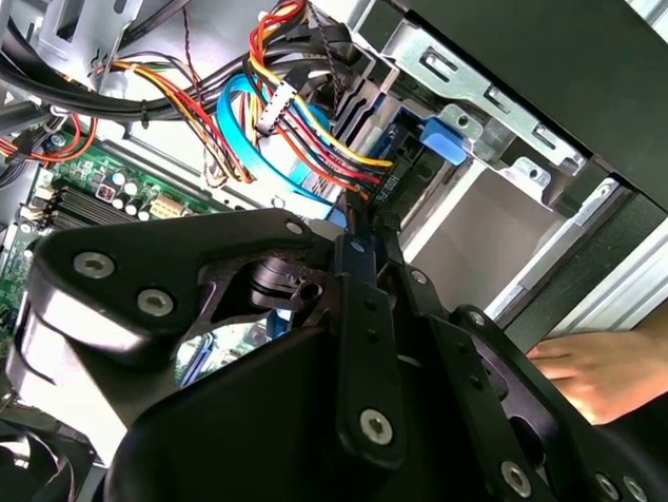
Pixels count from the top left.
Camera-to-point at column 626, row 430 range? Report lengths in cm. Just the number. 43.9
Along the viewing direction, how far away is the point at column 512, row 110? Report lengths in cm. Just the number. 13.8
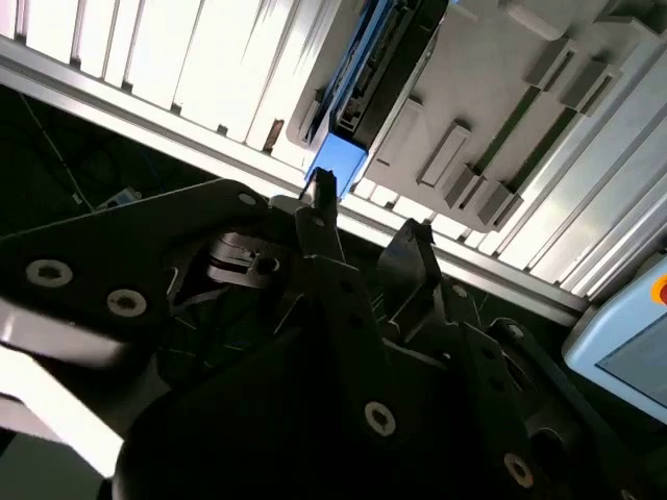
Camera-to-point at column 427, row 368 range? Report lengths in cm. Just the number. 8.9
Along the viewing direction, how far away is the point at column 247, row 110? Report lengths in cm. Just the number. 33.6
